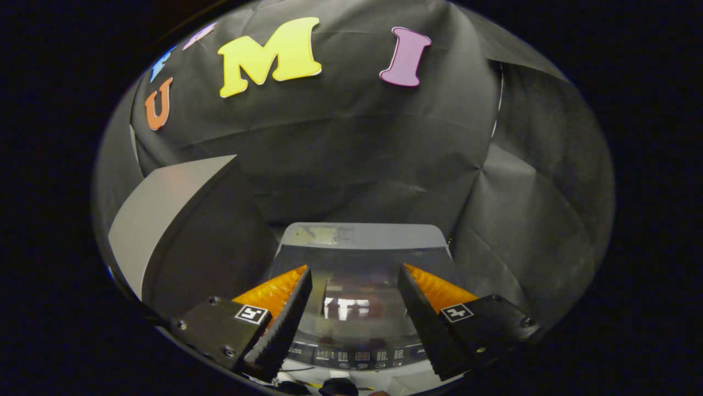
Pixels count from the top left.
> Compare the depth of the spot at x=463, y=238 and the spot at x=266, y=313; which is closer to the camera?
The spot at x=266, y=313
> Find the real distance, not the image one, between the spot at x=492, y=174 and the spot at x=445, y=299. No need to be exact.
25 inches
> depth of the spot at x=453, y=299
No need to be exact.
3 inches
